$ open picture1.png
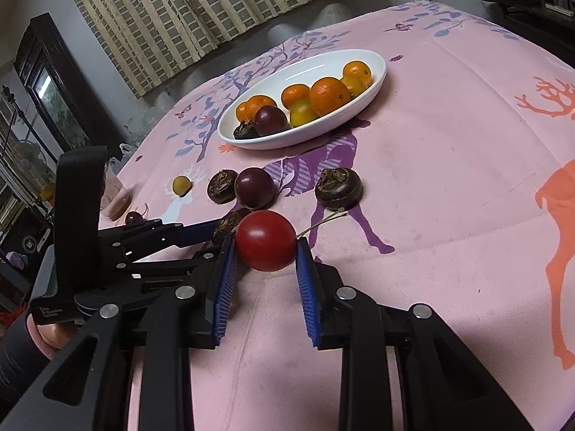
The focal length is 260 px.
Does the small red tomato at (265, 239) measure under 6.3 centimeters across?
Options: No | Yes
Yes
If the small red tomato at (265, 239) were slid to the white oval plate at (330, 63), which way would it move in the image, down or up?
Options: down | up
up
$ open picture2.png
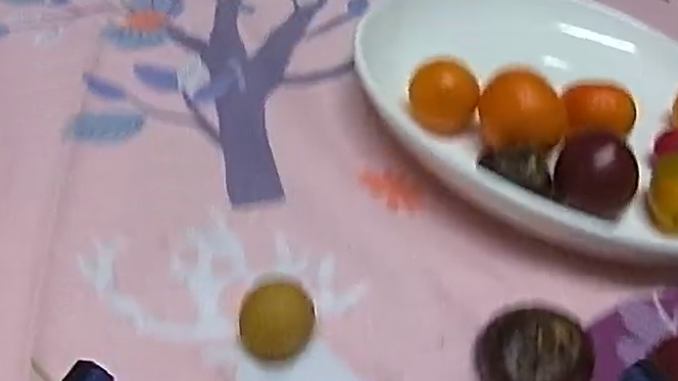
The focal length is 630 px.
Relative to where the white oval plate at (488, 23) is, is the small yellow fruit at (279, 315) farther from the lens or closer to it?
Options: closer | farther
closer
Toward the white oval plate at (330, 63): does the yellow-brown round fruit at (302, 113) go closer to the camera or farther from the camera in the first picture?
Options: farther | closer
farther
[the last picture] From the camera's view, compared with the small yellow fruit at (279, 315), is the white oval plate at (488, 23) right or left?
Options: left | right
right
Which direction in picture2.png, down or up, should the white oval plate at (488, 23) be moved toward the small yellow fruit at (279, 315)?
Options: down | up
down
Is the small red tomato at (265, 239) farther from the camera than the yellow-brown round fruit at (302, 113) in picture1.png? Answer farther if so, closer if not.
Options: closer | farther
closer
